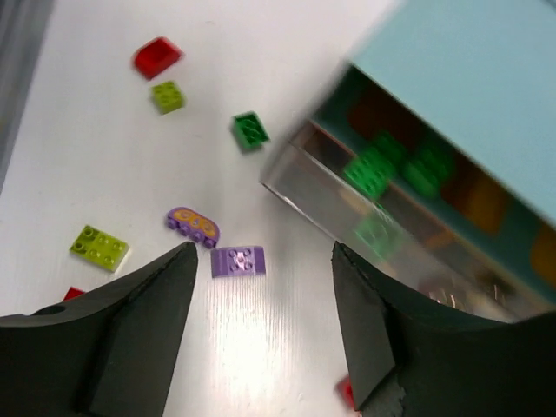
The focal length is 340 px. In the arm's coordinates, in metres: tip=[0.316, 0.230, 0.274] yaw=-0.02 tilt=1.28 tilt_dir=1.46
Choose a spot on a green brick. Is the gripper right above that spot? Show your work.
Green brick: at (105, 251)
Spot straight below the gripper: (208, 309)
Offset right in the picture ≈ -0.113 m
Offset up in the picture ≈ 0.053 m
Picture right, in the arm's axes = (cos(yaw), sin(yaw)) = (cos(-0.02), sin(-0.02)) = (1.000, -0.020)
Picture up, in the arm's axes = (-sin(yaw), cos(yaw)) = (0.020, 1.000)
Move = offset right × picture right + offset up × picture up = -0.113 × (1.000, -0.020) + 0.053 × (0.020, 1.000) = (-0.112, 0.055) m
New position = tip + move = (0.316, 0.230) + (-0.112, 0.055) = (0.204, 0.285) m
Distance to move = √((-0.112)² + 0.055²) = 0.125 m
Lined up (within 0.02 m)? 0.125 ≥ 0.02, so no
